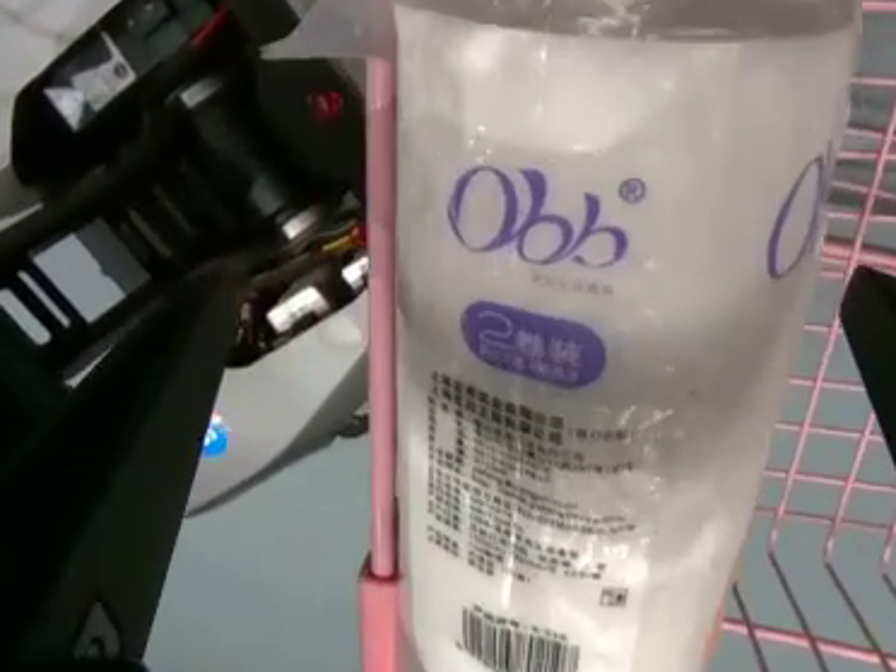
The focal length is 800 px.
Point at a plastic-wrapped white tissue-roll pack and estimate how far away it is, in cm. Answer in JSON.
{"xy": [629, 18], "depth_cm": 10.4}
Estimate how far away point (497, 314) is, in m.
0.13
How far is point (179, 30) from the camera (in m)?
0.68
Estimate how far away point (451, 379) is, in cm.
14.0
